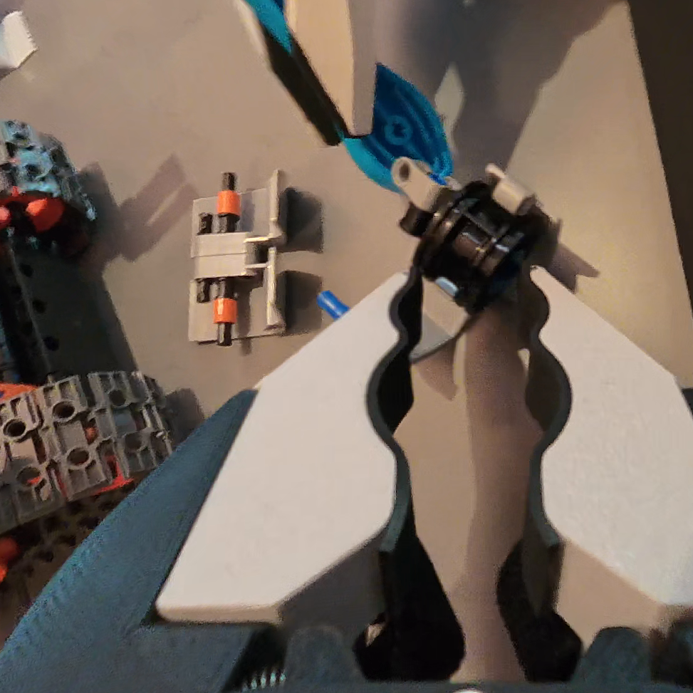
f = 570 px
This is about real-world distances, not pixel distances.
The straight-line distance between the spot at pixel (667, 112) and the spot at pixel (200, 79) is 18.9cm.
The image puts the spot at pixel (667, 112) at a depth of 13.8cm.
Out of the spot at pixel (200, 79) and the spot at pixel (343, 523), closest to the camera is the spot at pixel (343, 523).
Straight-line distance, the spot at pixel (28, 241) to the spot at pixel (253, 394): 18.8cm.
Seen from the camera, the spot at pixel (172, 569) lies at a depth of 7.3cm.
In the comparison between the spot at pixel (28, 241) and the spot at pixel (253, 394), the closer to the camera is the spot at pixel (253, 394).
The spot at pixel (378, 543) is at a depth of 7.1cm.
